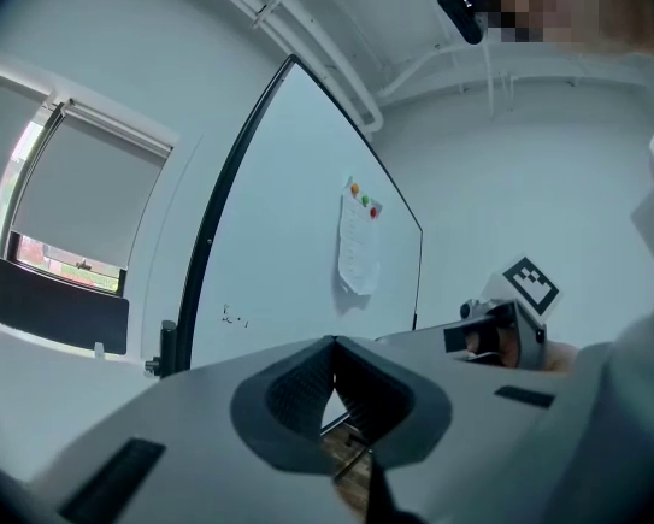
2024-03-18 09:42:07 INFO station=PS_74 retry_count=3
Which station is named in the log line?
PS_74

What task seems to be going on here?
Unclear, perhaps handling a hand-held gripper

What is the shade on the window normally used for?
It is used to block or soften the light coming in through the window.

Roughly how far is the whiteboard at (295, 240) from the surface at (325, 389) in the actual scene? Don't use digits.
Twenty-six centimetres.

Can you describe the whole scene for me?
A dark gripper is in the foreground of a pale room, with a large black-framed board behind it holding a sheet of paper under colored magnets or pins. A window with a lowered shade is on the left, and white pipes run along the ceiling. On the right, a hand grips a device near a black-and-white square marker.

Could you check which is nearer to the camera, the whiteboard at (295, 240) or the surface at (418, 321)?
The whiteboard at (295, 240).

